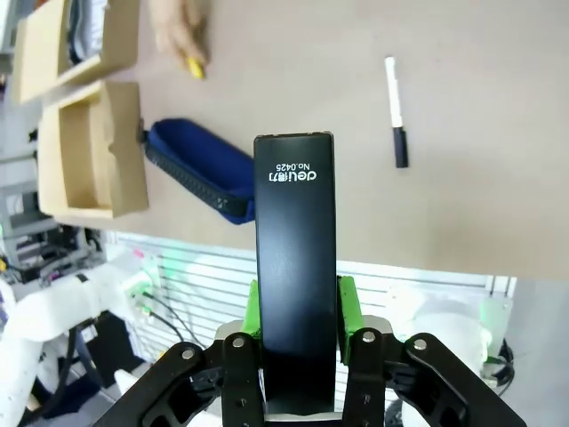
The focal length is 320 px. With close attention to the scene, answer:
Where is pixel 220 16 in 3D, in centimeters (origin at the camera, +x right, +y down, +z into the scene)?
(-9.9, -31.9, 42.8)

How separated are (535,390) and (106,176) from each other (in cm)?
186.2

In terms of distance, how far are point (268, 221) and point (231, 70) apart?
0.412 meters

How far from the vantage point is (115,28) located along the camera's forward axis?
452 millimetres

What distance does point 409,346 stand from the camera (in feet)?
0.320

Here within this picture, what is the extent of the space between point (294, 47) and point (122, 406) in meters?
0.438

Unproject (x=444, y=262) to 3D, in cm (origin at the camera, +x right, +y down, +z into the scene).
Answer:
(20.6, 5.3, 38.2)

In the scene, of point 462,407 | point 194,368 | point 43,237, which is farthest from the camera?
point 43,237

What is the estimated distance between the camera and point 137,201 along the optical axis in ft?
1.810

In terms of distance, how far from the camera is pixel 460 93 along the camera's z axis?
32.5cm

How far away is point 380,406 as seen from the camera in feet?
0.244

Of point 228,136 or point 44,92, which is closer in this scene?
point 228,136

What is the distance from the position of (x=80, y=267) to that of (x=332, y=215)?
260.7cm

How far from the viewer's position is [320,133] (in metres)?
0.104

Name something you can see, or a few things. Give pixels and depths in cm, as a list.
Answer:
- black stapler (293, 250): 10.7 cm

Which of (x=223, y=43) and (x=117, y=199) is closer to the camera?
(x=223, y=43)

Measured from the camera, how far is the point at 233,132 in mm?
467

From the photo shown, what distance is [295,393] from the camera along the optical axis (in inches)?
4.36
